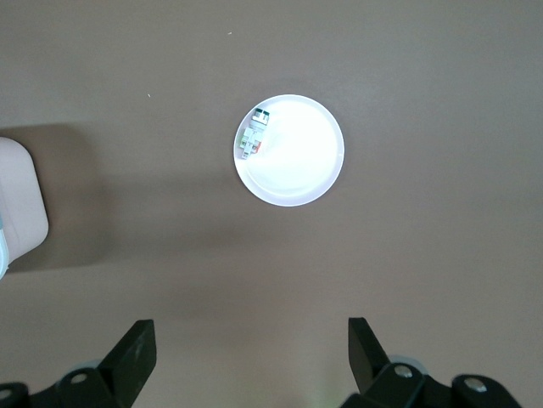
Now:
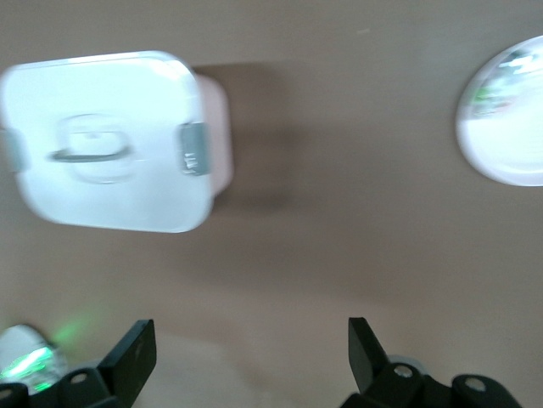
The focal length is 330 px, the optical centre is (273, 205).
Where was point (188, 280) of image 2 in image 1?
[17, 347]
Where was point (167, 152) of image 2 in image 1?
out of view
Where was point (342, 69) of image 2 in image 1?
[136, 126]
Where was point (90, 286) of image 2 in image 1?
out of view
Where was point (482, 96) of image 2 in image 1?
[242, 142]
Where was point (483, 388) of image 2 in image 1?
on the gripper
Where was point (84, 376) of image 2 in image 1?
on the gripper
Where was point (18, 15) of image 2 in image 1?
out of view
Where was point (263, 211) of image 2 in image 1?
[87, 260]
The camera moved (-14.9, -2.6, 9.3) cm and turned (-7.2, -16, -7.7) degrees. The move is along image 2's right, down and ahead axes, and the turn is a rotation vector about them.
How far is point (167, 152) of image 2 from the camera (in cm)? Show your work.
Same point in image 1: out of view, so can't triangulate
Estimated depth ~ 43.3 cm
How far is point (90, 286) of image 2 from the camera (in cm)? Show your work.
Same point in image 1: out of view, so can't triangulate
Estimated depth ~ 77.6 cm
